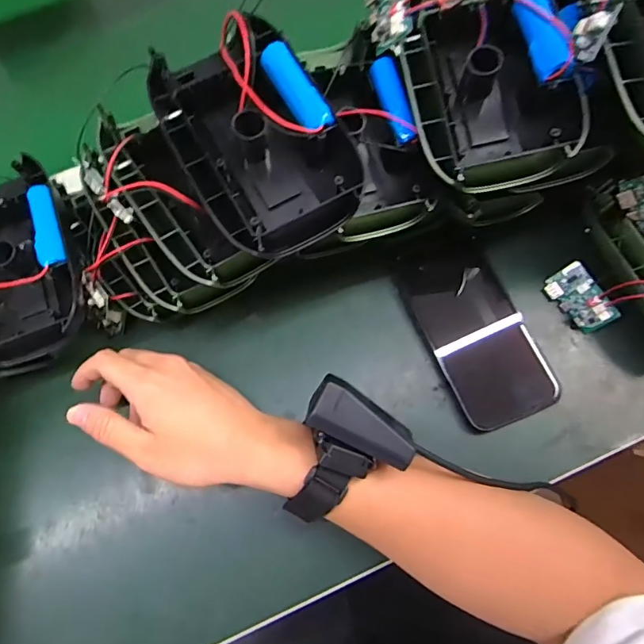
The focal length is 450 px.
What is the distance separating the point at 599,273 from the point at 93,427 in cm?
40.2

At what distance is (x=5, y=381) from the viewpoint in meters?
0.368

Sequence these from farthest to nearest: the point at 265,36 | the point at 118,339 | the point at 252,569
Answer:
the point at 118,339, the point at 252,569, the point at 265,36

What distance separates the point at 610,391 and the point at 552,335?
2.40 inches

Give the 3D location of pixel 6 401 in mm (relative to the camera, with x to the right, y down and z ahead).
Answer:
(-269, 69, 367)

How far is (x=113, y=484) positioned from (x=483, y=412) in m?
0.300

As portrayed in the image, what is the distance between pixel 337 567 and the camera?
0.330 m

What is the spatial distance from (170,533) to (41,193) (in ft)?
0.915

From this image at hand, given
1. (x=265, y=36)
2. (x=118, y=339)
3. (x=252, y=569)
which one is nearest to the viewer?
(x=265, y=36)

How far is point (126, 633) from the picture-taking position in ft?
1.031

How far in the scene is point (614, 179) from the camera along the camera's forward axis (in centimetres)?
37.4

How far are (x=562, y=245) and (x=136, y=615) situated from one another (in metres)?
0.448

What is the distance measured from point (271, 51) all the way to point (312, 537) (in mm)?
340

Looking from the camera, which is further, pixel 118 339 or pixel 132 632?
pixel 118 339

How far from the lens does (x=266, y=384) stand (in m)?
0.378

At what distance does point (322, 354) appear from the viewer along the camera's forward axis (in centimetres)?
38.2

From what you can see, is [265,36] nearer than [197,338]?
Yes

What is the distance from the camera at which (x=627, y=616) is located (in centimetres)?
25.7

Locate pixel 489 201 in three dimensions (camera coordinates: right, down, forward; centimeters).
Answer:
(12.4, -8.9, 35.0)

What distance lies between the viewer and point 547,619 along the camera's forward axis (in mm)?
276

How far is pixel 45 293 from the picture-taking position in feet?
1.144

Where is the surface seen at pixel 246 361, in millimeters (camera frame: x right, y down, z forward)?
(-66, 35, 382)

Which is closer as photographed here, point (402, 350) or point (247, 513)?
point (247, 513)
